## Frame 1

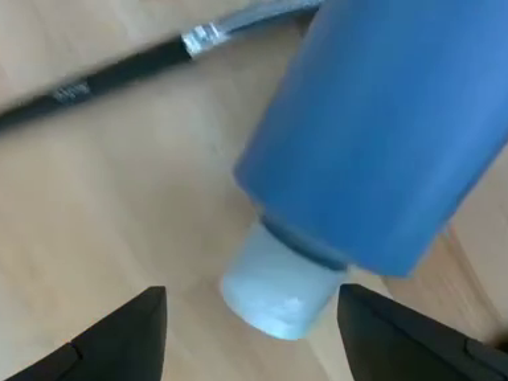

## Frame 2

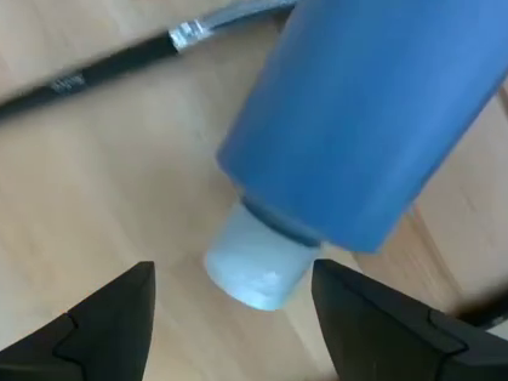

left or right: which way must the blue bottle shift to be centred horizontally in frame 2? Left.
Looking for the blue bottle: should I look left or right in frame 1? Right.
